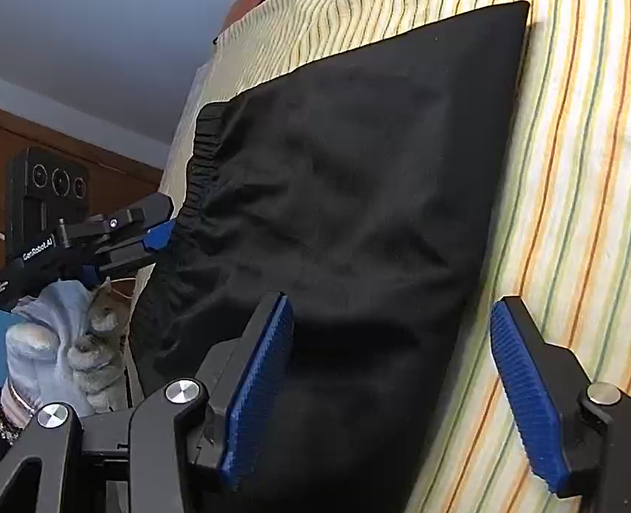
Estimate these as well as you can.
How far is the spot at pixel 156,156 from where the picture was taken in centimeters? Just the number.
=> 164.2
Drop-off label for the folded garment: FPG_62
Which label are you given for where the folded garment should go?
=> FPG_62
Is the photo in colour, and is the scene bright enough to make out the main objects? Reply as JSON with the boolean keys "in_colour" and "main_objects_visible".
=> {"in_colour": true, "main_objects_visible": true}
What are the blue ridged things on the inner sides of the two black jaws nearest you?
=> Gripper finger pads
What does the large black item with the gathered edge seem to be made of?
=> It seems to be made of fabric.
